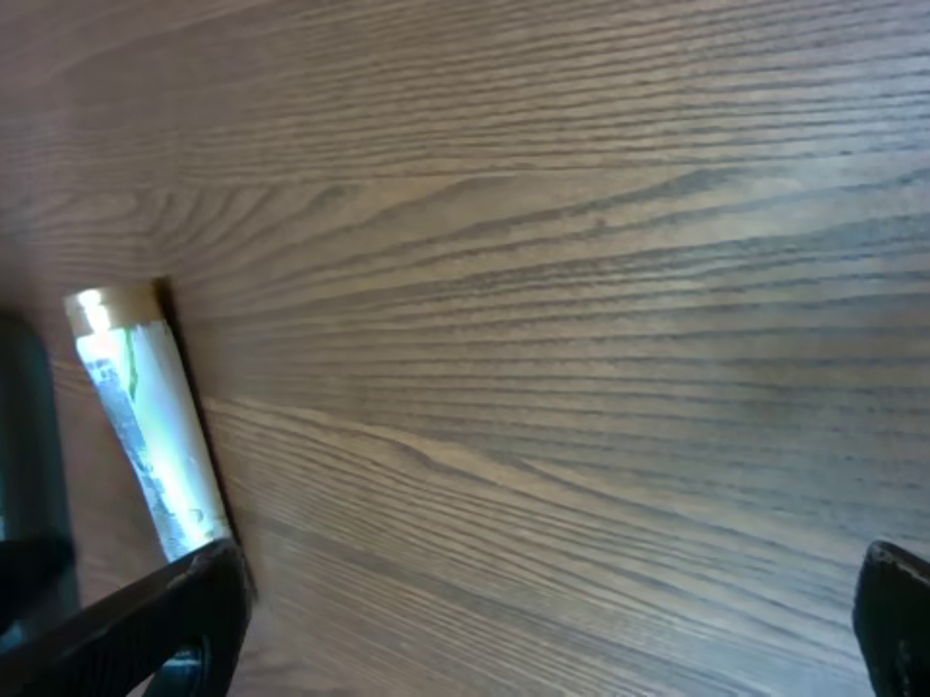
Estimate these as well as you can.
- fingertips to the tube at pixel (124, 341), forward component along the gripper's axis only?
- roughly 0.255 m
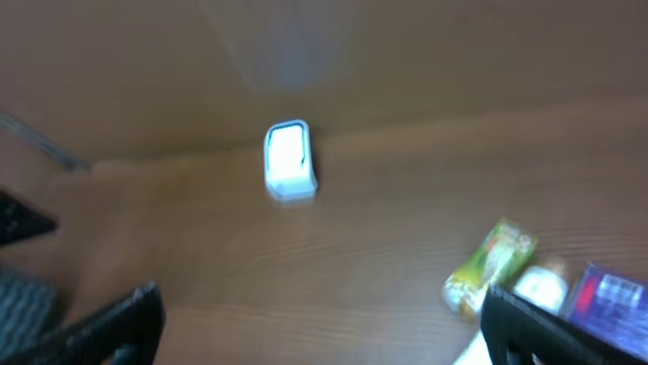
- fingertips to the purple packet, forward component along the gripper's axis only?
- roughly 0.200 m
